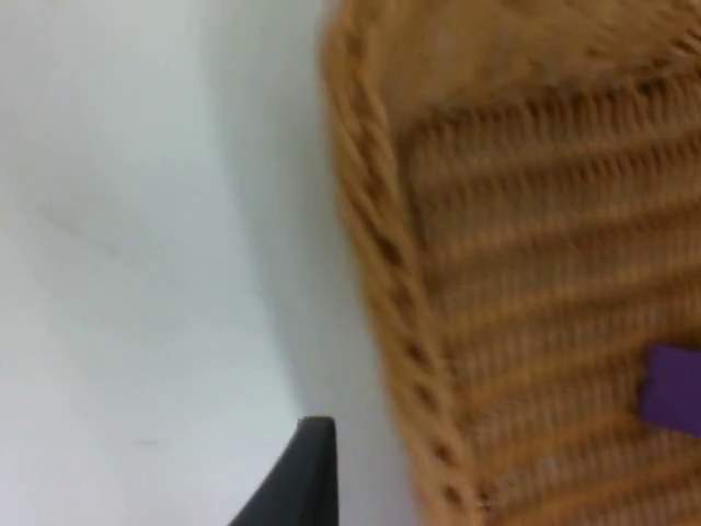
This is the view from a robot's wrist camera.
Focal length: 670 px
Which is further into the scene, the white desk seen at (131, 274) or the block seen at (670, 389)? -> the block
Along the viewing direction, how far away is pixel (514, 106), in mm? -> 235 millimetres
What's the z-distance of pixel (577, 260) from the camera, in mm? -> 247 millimetres
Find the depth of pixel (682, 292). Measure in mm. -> 260 millimetres
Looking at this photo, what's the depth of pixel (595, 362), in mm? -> 251 millimetres
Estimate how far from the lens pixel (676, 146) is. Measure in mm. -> 256 millimetres
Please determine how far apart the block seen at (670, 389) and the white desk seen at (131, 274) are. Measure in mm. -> 196 millimetres
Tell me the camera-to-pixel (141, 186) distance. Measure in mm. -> 210 millimetres
